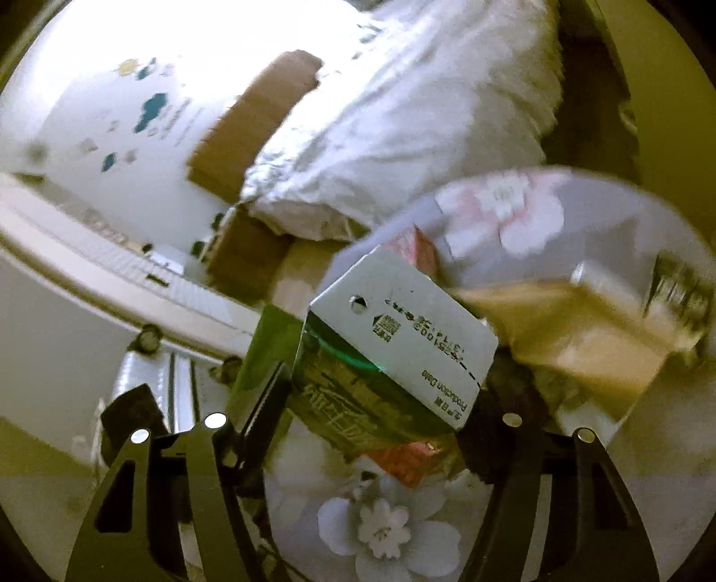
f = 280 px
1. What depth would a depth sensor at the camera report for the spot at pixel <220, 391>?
Roughly 56.6 cm.
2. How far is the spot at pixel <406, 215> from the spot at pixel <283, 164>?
Roughly 134.2 cm.
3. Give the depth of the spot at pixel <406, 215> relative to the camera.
Roughly 31.6 cm.
